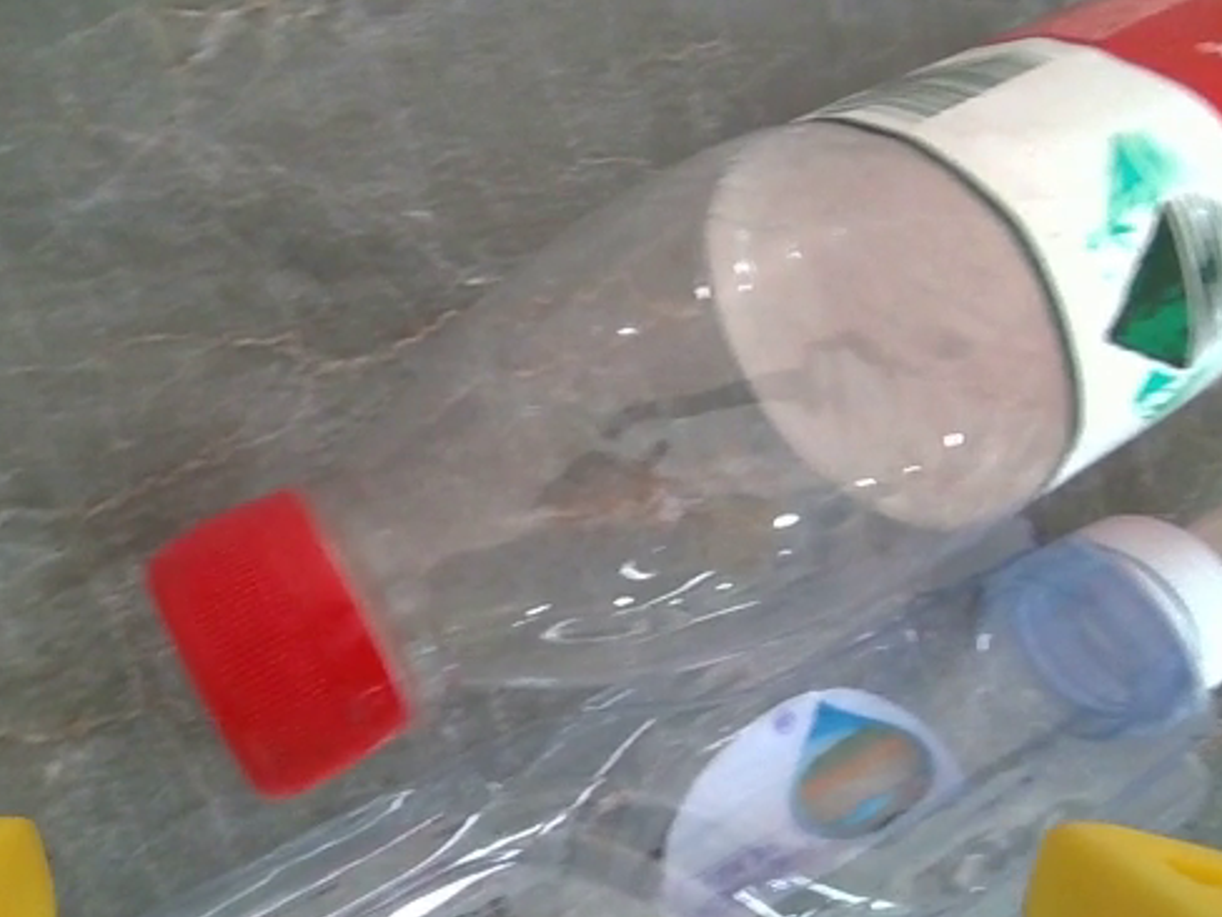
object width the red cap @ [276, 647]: 1.8 cm
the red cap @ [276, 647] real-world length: 3.1 cm
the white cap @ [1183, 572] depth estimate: 15.1 cm
